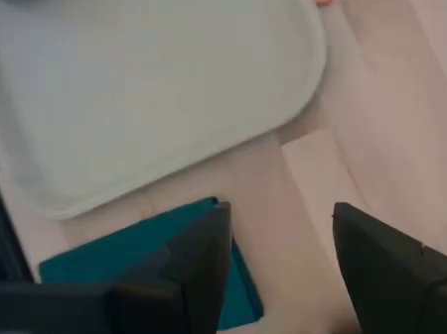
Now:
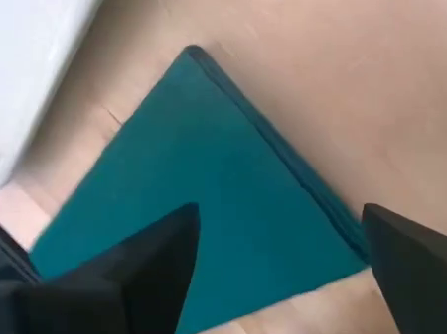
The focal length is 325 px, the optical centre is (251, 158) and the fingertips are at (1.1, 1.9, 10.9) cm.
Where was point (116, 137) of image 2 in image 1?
[149, 218]
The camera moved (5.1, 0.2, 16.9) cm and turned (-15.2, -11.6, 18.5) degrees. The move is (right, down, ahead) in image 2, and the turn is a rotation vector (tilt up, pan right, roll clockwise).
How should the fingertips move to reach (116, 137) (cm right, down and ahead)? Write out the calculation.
In image 1: (149, 218)
Lens distortion: small
Without the rotation = (149, 218) rotated by (15.2, 11.6, -18.5) degrees = (228, 149)
Parallax in x = 228 − 116 = 112 px
Pixels from centre = 228 − 251 = -23 px
Depth = (focal length × move right − pixels from centre × move ahead) / parallax = (325 × 5.1 − (-23) × 16.9) / 112 = (1657.5 − (-388.7)) / 112 = 2046.2 / 112 = 18.3 cm
Right of the camera = (x − centre x) × depth / focal length = (116 − 251) × 18.3 / 325 = -7.6 cm
Down from the camera = (y − centre y) × depth / focal length = (137 − 158) × 18.3 / 325 = -1.2 cm
Offset = (right, down, depth) − fingertips = (-7.6, -1.2, 18.3) − (1.1, 1.9, 10.9) = (-8.7, -3.1, 7.4) cm
Would closing now pinch that exact spot? no
